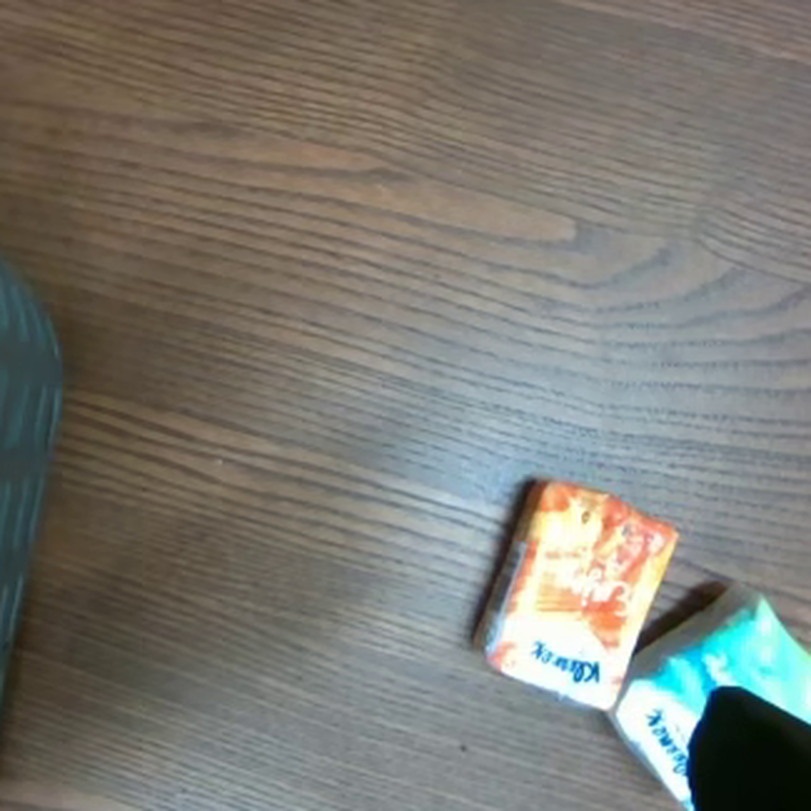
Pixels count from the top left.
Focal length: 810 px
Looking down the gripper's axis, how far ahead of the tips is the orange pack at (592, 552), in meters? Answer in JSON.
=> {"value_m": 0.185}
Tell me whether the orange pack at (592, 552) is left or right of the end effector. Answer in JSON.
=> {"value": "right"}
